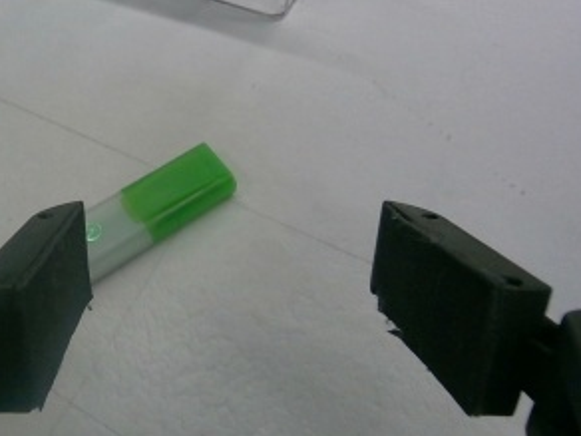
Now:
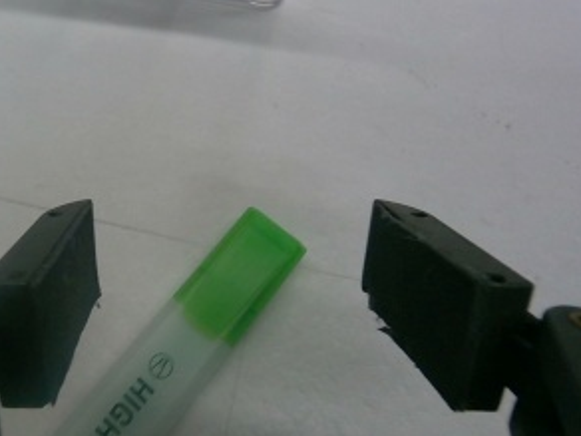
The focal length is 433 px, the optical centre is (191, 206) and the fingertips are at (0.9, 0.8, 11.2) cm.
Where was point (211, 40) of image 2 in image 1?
[219, 35]
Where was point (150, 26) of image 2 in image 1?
[176, 18]
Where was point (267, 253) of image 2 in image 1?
[199, 172]
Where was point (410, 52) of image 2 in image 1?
[380, 69]
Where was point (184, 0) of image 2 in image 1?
[208, 5]
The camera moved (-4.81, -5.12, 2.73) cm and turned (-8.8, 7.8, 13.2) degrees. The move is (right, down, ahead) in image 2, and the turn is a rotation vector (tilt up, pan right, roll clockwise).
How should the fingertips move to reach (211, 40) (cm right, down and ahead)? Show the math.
In image 1: (219, 35)
Lens distortion: small
Without the rotation = (219, 35) rotated by (8.8, -7.8, -13.2) degrees = (109, -44)
Parallax in x = 109 − 211 = -102 px
Pixels from centre = 109 − 191 = -82 px
Depth = (focal length × move right − pixels from centre × move ahead) ÷ parallax = (433 × (-4.81) − (-82) × 2.73) ÷ (-102) = (-2082.73 − (-223.86)) ÷ (-102) = -1858.87 ÷ (-102) = 18.2 cm
Right of the camera = (x − centre x) × depth ÷ focal length = (211 − 191) × 18.2 ÷ 433 = 0.8 cm
Down from the camera = (y − centre y) × depth ÷ focal length = (40 − 206) × 18.2 ÷ 433 = -7.0 cm
Offset = (right, down, depth) − fingertips = (0.8, -7.0, 18.2) − (0.9, 0.8, 11.2) = (-0.1, -7.8, 7.0) cm
If I closed now, would that point be between the fingertips? no
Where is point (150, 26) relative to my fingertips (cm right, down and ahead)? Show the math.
In image 1: (176, 18)
Lens distortion: small
Without the rotation = (176, 18) rotated by (8.8, -7.8, -13.2) degrees = (57, -55)
Parallax in x = 57 − 150 = -93 px
Pixels from centre = 57 − 191 = -134 px
Depth = (focal length × move right − pixels from centre × move ahead) ÷ parallax = (433 × (-4.81) − (-134) × 2.73) ÷ (-93) = (-2082.73 − (-365.82)) ÷ (-93) = -1716.91 ÷ (-93) = 18.5 cm
Right of the camera = (x − centre x) × depth ÷ focal length = (150 − 191) × 18.5 ÷ 433 = -1.8 cm
Down from the camera = (y − centre y) × depth ÷ focal length = (26 − 206) × 18.5 ÷ 433 = -7.7 cm
Offset = (right, down, depth) − fingertips = (-1.8, -7.7, 18.5) − (0.9, 0.8, 11.2) = (-2.7, -8.5, 7.3) cm
If I closed now, would that point be between the fingertips? no
